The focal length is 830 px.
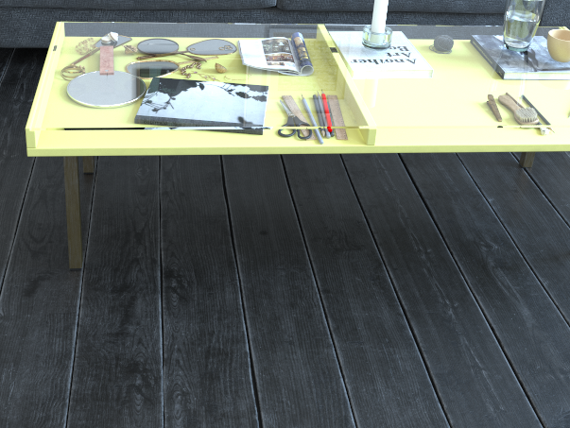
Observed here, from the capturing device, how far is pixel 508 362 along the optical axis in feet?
5.77

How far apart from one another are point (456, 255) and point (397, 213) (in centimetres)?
21

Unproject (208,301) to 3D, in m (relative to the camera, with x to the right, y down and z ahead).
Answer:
(-0.17, 0.19, 1.84)

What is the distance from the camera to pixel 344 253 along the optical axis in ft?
6.65

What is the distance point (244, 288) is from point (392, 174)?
0.67 meters

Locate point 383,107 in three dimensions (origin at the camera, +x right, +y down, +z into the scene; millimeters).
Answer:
(1356, -1470, 11435)

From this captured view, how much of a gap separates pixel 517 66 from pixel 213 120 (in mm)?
4235

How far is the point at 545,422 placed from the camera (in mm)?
1629

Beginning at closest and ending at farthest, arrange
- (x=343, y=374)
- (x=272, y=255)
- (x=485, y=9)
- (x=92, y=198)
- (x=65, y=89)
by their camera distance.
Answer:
(x=343, y=374), (x=272, y=255), (x=92, y=198), (x=485, y=9), (x=65, y=89)

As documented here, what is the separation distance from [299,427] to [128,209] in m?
0.79

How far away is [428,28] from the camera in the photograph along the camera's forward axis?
12.3 meters

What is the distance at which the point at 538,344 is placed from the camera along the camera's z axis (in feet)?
5.94

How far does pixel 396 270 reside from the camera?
1.99 m

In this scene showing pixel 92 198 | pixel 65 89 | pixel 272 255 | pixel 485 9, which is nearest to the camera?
pixel 272 255

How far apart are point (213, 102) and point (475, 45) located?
12.4ft

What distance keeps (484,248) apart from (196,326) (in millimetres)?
759

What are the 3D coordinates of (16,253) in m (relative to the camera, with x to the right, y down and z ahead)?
(-0.62, 0.09, 1.93)

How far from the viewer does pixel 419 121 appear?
11293 mm

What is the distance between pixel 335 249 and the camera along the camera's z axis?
204 centimetres

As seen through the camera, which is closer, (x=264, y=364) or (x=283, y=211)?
(x=264, y=364)

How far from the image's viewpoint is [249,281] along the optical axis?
1.91 m

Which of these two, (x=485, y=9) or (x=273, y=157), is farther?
(x=485, y=9)

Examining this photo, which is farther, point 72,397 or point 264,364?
point 264,364
